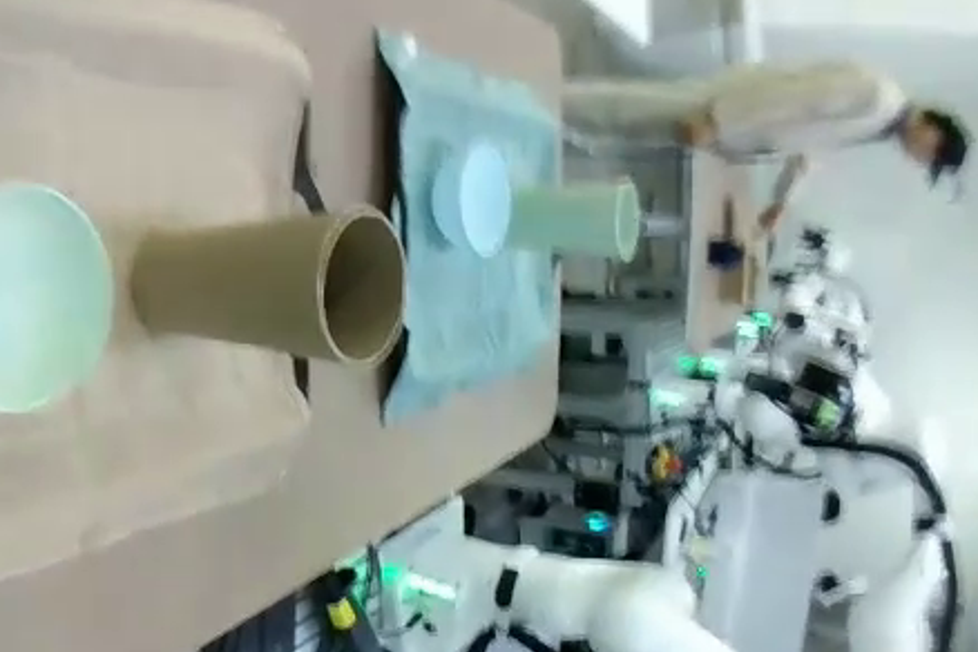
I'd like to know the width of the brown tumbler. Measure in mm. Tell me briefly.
Close to 76 mm.
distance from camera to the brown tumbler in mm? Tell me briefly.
I'd estimate 447 mm.
